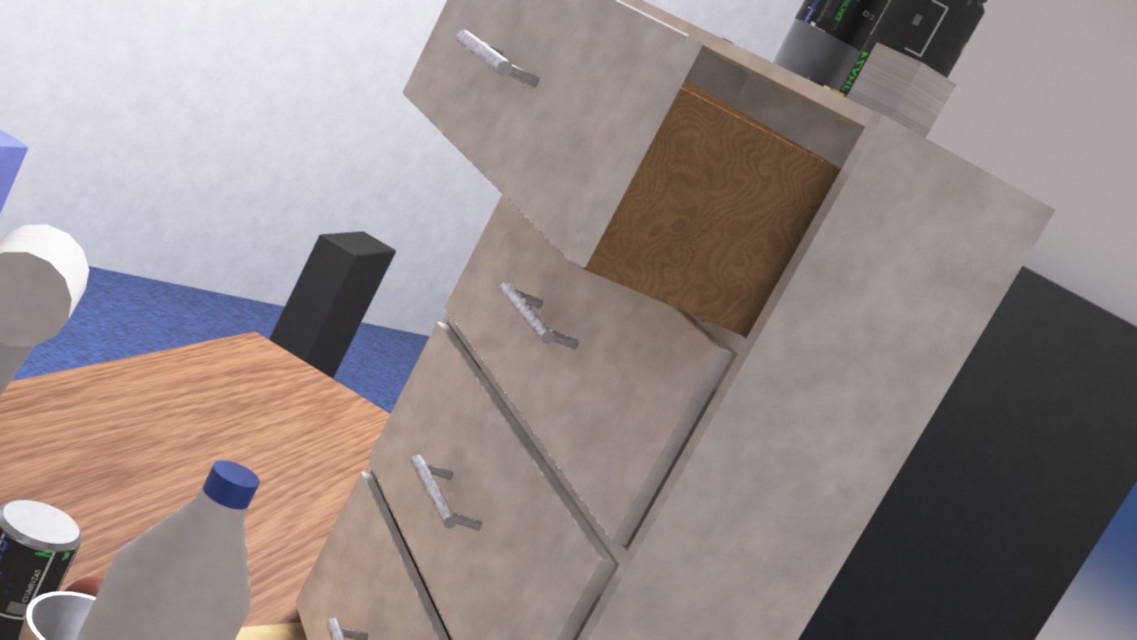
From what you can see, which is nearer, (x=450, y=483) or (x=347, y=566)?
(x=450, y=483)

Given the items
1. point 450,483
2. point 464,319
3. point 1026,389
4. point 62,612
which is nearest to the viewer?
point 62,612

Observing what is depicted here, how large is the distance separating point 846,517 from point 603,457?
177 millimetres

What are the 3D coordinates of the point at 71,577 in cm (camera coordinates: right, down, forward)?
(-44.3, 23.0, 125.1)

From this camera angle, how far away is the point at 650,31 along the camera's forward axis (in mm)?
866

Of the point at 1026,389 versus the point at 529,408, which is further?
the point at 1026,389

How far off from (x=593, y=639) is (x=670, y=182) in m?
0.320

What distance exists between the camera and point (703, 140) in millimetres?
857

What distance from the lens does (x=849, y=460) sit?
3.192 feet

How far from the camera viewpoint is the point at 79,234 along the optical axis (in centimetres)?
427.6

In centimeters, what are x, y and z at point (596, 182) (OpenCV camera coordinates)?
(1.7, -8.4, 85.9)

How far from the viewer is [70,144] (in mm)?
4111

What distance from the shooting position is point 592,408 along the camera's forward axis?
3.371ft

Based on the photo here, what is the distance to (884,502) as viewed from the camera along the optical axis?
392.3cm

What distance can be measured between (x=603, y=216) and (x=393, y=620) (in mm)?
490

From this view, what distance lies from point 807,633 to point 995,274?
3.219 m

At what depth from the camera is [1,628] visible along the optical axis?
41.46 inches
